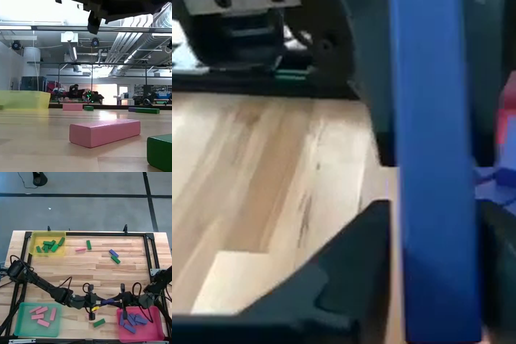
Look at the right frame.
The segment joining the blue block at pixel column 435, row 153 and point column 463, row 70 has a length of 17 mm.
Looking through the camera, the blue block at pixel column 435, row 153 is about 87 mm away.
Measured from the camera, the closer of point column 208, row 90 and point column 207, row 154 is point column 207, row 154.
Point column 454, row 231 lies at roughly 85 mm from the camera.
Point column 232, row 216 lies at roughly 350 mm from the camera.
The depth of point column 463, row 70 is 88 mm.
